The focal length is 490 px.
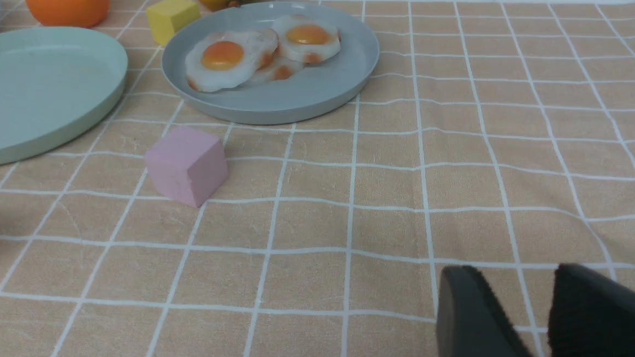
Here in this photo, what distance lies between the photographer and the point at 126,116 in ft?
1.289

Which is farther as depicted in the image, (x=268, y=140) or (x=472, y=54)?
(x=472, y=54)

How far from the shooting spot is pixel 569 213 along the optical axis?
1.002ft

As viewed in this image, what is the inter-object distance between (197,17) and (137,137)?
0.158 m

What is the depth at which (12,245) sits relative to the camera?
0.300 m

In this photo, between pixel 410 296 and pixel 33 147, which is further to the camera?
pixel 33 147

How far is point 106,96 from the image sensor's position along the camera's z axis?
14.88 inches

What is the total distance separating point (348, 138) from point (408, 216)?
85mm

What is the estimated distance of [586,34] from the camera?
469 millimetres

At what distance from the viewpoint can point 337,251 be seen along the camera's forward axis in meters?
0.289

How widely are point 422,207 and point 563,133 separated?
0.438 feet

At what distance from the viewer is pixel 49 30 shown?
0.466 metres

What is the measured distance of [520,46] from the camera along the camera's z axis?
457mm

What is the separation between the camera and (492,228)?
0.297 m

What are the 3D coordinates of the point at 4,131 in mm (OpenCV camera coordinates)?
(-239, -36, 380)

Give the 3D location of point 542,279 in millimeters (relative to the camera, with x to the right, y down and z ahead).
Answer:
(123, 55, 271)

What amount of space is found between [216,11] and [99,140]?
0.670 feet

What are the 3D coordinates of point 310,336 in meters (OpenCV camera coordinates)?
(-0.003, 0.080, 0.250)

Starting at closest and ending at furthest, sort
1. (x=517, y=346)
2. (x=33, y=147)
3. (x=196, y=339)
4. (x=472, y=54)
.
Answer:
(x=517, y=346), (x=196, y=339), (x=33, y=147), (x=472, y=54)

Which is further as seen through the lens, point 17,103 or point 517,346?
point 17,103

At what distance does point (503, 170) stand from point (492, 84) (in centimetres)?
10.9

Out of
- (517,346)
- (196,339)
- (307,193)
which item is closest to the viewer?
(517,346)

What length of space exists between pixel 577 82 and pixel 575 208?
0.495ft
